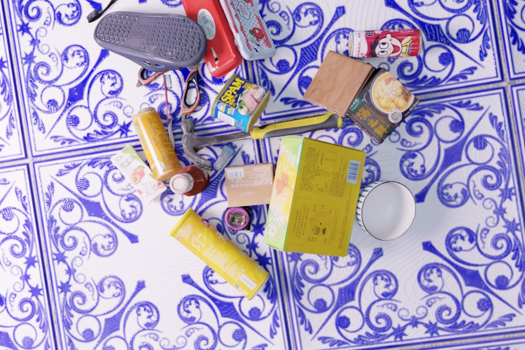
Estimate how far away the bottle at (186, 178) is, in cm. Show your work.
Edges: (169, 181), (209, 181)
Real span parallel to the image plane ≈ 7.7 cm
Apparent span = 209 - 169 = 40 px
Focal length ≈ 500 px
Depth = focal length × real span / apparent span = 500 × 7.7 / 40 = 96.2 cm
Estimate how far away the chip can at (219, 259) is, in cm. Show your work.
Edges: (178, 220), (260, 287)
Real span parallel to the image plane ≈ 21.5 cm
Apparent span = √((260 - 178)² + (287 - 220)²) = 106 px
Depth = focal length × real span / apparent span = 500 × 21.5 / 106 = 101.4 cm
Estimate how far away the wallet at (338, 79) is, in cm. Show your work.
Edges: (353, 58), (325, 108)
Real span parallel to the image plane ≈ 11.4 cm
Apparent span = √((353 - 325)² + (108 - 58)²) = 57 px
Depth = focal length × real span / apparent span = 500 × 11.4 / 57 = 100.0 cm
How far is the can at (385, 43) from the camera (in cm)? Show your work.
Edges: (348, 44), (422, 42)
Real span parallel to the image plane ≈ 14.7 cm
Apparent span = √((422 - 348)² + (44 - 42)²) = 74 px
Depth = focal length × real span / apparent span = 500 × 14.7 / 74 = 99.3 cm
